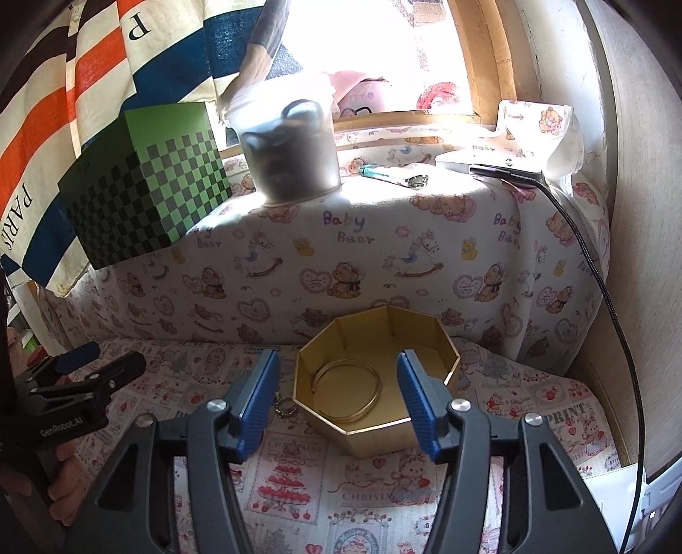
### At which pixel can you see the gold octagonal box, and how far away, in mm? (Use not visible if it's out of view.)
(x=426, y=341), 221 mm

